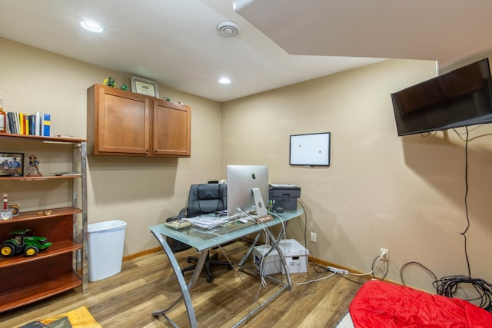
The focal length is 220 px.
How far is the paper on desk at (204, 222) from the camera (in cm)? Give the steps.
Opposite edges: (186, 219), (227, 217)
Real size ≈ 36.7 cm
Size in the image = √((227 − 186)² + (219 − 217)²) = 41 px
Distance from the camera = focal length × real size / size in the image = 220 × 36.7 / 41 = 196.9 cm
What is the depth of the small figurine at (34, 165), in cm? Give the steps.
Opposite edges: (34, 155), (34, 176)
Real size ≈ 21.1 cm
Size in the image = 176 − 155 = 21 px
Distance from the camera = focal length × real size / size in the image = 220 × 21.1 / 21 = 221.0 cm
